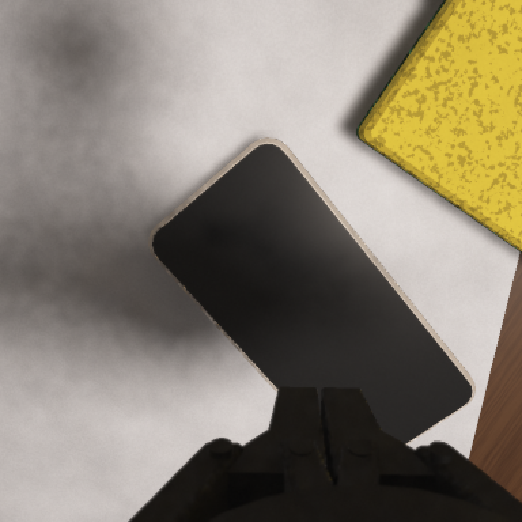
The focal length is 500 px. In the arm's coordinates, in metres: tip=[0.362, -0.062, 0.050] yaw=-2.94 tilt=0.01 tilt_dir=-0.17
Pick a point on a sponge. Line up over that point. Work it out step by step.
Sponge: at (517, 129)
Spot straight below the gripper: (306, 306)
Error right in the image ≈ 0.067 m
Error up in the image ≈ 0.070 m
Image right, in the arm's axes = (cos(yaw), sin(yaw)) = (cos(-2.94), sin(-2.94)) = (-0.980, -0.200)
Image up, in the arm's axes = (-sin(yaw), cos(yaw)) = (0.200, -0.980)
Move = error right × image right + error up × image up = 0.067 × (-0.980, -0.200) + 0.070 × (0.200, -0.980) = (-0.052, -0.082) m
Goal = tip + move = (0.362, -0.062) + (-0.052, -0.082) = (0.310, -0.144) m
Distance to move = √((-0.052)² + (-0.082)²) = 0.097 m
Already lined up (within 0.02 m)? 0.097 ≥ 0.02, so no
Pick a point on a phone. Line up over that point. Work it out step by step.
Phone: at (306, 292)
Spot straight below the gripper: (306, 306)
Error right in the image ≈ 0.000 m
Error up in the image ≈ 0.006 m
Image right, in the arm's axes = (cos(yaw), sin(yaw)) = (cos(-2.94), sin(-2.94)) = (-0.980, -0.200)
Image up, in the arm's axes = (-sin(yaw), cos(yaw)) = (0.200, -0.980)
Move = error right × image right + error up × image up = 0.000 × (-0.980, -0.200) + 0.006 × (0.200, -0.980) = (0.001, -0.006) m
Goal = tip + move = (0.362, -0.062) + (0.001, -0.006) = (0.363, -0.068) m
Distance to move = √(0.001² + (-0.006)²) = 0.006 m
Already lined up (within 0.02 m)? 0.006 < 0.02, so yes
